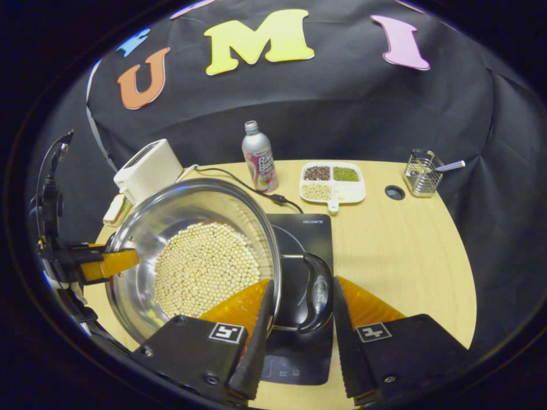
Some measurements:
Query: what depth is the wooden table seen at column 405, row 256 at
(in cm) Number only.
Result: 26.6
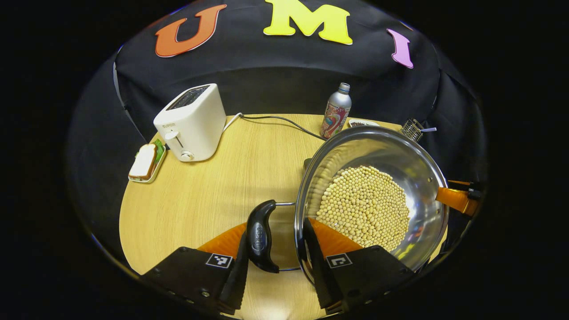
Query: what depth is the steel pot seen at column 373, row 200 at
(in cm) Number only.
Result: 17.3
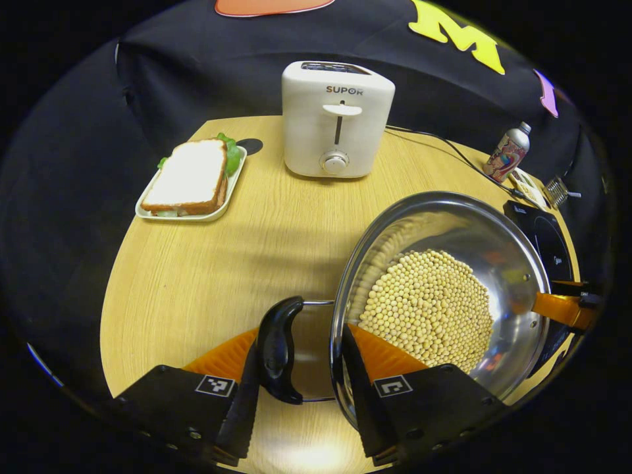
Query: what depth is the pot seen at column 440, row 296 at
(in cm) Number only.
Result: 17.9
